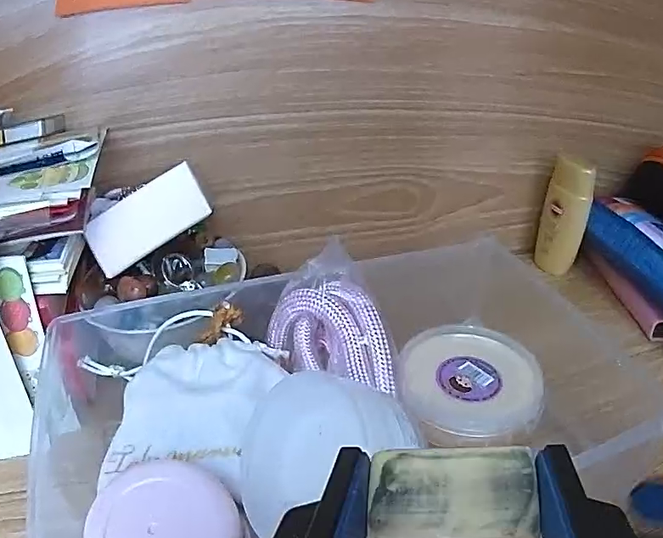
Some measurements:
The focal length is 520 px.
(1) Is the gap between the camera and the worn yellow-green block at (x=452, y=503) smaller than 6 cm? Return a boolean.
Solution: false
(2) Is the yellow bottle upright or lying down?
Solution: upright
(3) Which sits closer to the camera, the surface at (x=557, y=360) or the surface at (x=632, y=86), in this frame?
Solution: the surface at (x=557, y=360)
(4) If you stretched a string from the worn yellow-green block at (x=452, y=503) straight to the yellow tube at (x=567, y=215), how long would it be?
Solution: about 34.6 cm
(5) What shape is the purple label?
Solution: The purple label is round.
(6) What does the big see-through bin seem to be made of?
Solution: clear plastic
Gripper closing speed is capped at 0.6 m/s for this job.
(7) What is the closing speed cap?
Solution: 0.6 m/s
